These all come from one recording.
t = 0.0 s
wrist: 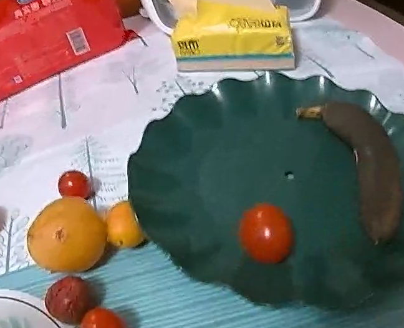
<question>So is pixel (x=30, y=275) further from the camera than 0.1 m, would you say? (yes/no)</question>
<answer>Yes.</answer>
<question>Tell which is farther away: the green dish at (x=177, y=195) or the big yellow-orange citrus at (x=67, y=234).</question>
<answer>green dish</answer>
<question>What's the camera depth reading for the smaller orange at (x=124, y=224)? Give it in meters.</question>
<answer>0.248</answer>
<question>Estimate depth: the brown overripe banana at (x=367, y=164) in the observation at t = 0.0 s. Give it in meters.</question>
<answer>0.256</answer>
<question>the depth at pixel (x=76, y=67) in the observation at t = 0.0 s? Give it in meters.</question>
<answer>0.528</answer>
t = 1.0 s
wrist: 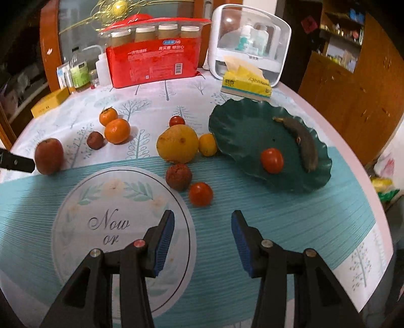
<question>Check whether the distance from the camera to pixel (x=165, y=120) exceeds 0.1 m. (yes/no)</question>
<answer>Yes.</answer>
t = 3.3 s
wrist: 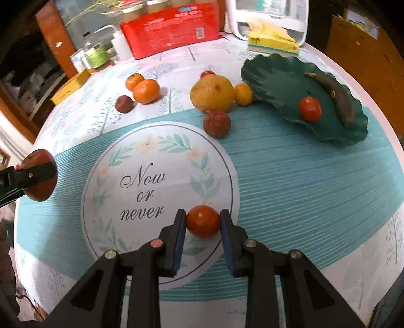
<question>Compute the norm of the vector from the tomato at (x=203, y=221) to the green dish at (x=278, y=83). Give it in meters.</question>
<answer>0.248</answer>
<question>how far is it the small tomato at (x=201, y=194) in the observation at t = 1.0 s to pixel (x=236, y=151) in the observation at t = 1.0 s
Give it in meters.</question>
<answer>0.091</answer>
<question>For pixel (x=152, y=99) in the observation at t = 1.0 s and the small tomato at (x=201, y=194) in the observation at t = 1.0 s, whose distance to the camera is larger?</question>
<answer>pixel (x=152, y=99) in the observation at t = 1.0 s</answer>
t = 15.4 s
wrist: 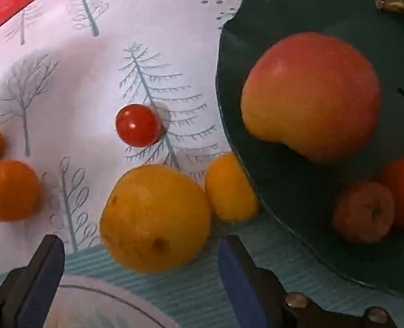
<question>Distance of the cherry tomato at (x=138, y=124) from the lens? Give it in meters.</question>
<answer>0.174</answer>
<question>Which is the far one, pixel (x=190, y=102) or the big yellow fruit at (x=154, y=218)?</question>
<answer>pixel (x=190, y=102)</answer>
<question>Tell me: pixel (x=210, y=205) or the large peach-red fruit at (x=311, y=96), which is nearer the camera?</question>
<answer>large peach-red fruit at (x=311, y=96)</answer>
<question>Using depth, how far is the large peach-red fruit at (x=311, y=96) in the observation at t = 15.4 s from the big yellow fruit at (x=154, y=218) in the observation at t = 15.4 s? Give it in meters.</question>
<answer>0.082</answer>
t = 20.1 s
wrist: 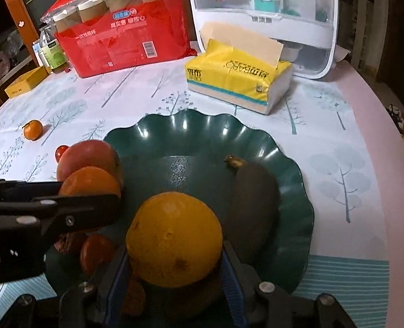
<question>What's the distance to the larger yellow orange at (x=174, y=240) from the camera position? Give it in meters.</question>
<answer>0.089</answer>
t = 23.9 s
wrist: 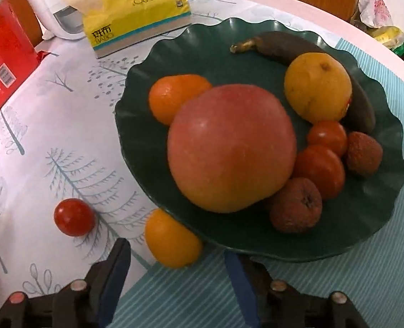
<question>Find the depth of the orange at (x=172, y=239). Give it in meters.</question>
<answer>0.103</answer>
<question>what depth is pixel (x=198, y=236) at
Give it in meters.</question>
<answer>0.105</answer>
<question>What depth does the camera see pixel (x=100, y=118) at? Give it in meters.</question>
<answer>0.184</answer>
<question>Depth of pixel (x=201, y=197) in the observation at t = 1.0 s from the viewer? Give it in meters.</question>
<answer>0.162</answer>
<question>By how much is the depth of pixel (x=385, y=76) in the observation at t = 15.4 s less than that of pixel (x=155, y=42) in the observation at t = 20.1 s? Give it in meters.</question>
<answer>0.214</answer>
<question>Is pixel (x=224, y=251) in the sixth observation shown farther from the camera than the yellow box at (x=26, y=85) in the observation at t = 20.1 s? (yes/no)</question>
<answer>No.</answer>
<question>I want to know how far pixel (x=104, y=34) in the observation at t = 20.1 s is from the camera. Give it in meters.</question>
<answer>0.350</answer>
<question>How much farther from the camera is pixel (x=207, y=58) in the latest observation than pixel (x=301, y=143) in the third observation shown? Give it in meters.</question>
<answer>0.043</answer>
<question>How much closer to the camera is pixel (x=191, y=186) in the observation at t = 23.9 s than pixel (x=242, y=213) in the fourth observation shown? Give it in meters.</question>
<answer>0.046</answer>
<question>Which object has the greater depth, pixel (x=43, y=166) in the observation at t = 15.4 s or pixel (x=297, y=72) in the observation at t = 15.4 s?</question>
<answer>pixel (x=43, y=166) in the observation at t = 15.4 s</answer>
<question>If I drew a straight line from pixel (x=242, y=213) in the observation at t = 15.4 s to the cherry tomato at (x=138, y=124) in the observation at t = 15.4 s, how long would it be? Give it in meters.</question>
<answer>0.080</answer>
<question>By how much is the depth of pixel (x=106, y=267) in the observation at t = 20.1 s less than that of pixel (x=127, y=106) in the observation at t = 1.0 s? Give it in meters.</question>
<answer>0.229</answer>
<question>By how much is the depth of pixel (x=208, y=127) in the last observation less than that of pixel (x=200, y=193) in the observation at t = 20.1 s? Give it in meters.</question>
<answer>0.104</answer>
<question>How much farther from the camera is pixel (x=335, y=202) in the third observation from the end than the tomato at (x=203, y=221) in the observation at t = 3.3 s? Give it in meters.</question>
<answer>0.037</answer>
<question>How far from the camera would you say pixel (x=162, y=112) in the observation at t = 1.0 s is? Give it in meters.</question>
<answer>0.293</answer>
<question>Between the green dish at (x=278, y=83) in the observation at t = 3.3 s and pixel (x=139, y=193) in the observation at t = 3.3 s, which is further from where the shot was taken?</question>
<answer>green dish at (x=278, y=83) in the observation at t = 3.3 s</answer>
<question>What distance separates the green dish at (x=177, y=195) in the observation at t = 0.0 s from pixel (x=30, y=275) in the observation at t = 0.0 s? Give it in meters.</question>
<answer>0.127</answer>
